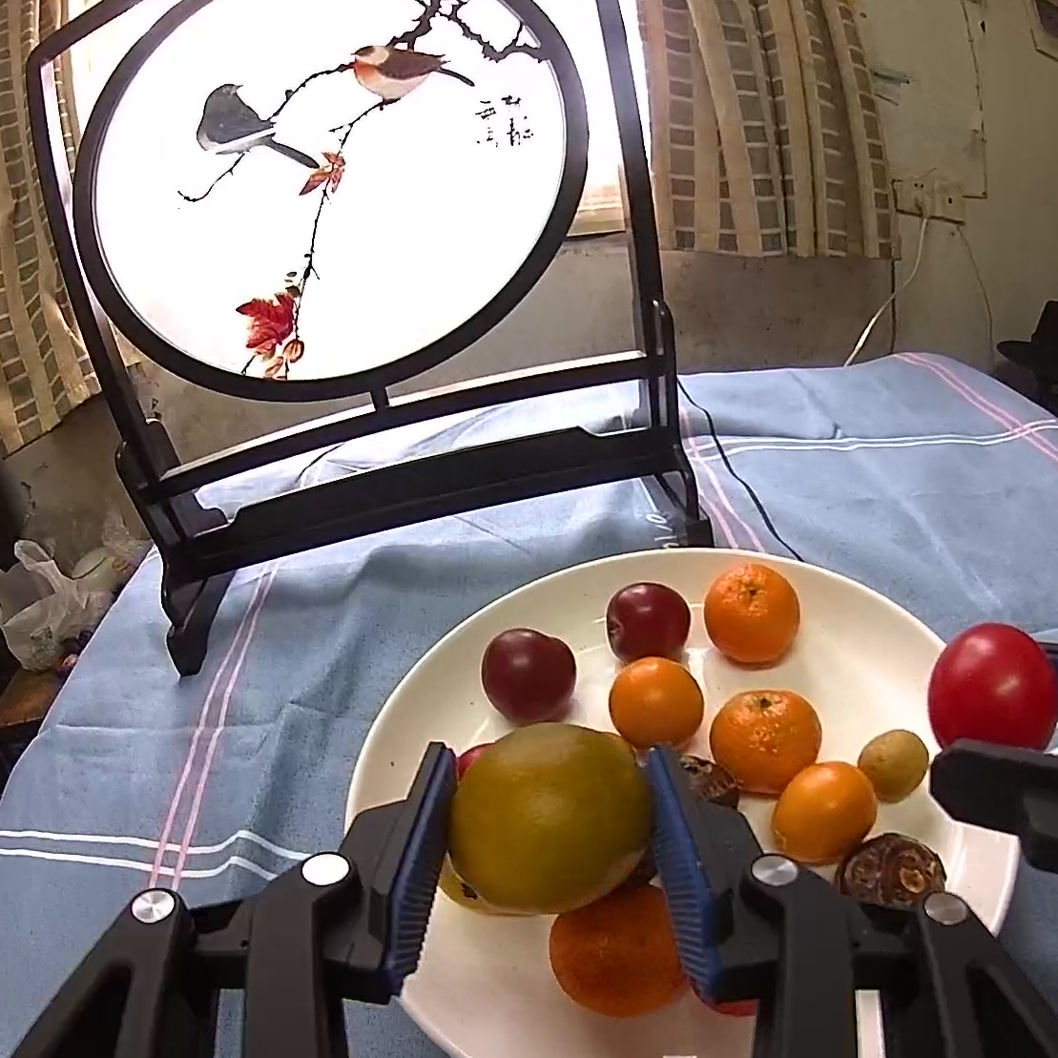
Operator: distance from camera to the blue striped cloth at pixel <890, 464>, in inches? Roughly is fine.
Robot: approximately 16 inches
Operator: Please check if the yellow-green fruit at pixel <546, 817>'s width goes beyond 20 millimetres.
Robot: yes
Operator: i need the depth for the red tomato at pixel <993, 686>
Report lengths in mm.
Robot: approximately 83 millimetres
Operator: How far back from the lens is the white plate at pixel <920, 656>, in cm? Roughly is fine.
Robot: approximately 22 centimetres
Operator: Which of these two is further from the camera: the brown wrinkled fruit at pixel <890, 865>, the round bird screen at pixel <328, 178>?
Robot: the round bird screen
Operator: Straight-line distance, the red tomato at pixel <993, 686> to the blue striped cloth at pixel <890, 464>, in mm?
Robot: approximately 392 millimetres
